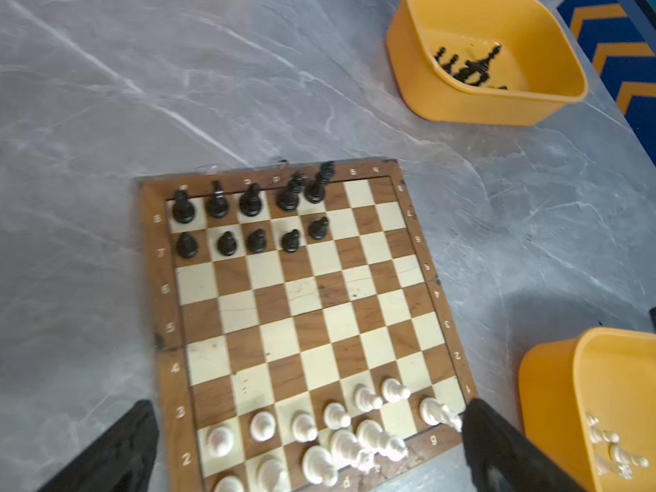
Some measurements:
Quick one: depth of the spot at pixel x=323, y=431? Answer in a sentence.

The depth of the spot at pixel x=323, y=431 is 232 millimeters.

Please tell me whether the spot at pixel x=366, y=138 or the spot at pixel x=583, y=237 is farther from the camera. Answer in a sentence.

Between the spot at pixel x=366, y=138 and the spot at pixel x=583, y=237, the more distant from the lens is the spot at pixel x=583, y=237.

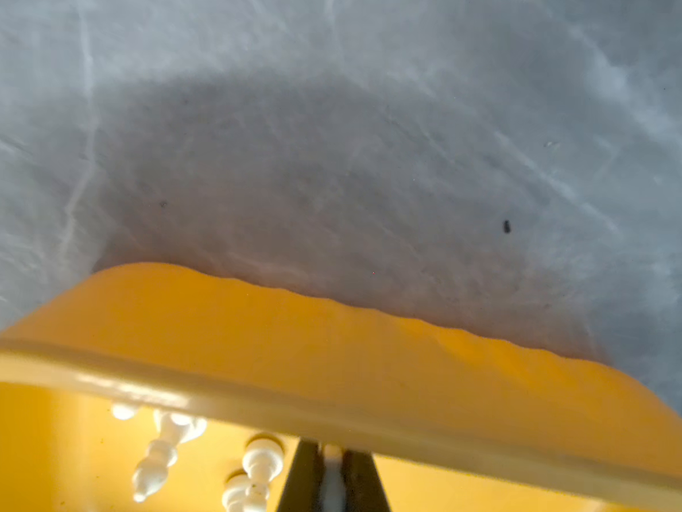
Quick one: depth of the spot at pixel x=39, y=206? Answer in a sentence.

The depth of the spot at pixel x=39, y=206 is 122 millimeters.

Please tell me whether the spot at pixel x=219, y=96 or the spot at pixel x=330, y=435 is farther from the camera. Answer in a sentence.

Between the spot at pixel x=219, y=96 and the spot at pixel x=330, y=435, the more distant from the lens is the spot at pixel x=219, y=96.

